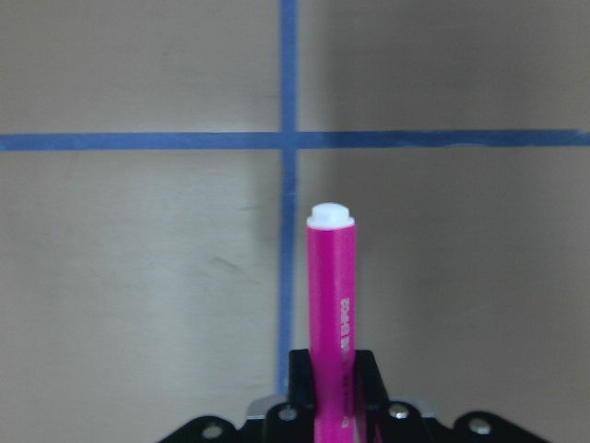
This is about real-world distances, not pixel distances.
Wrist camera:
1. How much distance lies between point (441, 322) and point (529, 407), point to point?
0.090m
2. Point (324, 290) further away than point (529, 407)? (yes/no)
No
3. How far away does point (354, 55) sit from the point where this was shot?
0.249m
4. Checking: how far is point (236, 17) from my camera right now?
0.244m
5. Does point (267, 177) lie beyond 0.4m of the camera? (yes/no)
No
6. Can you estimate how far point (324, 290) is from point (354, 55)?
0.166m
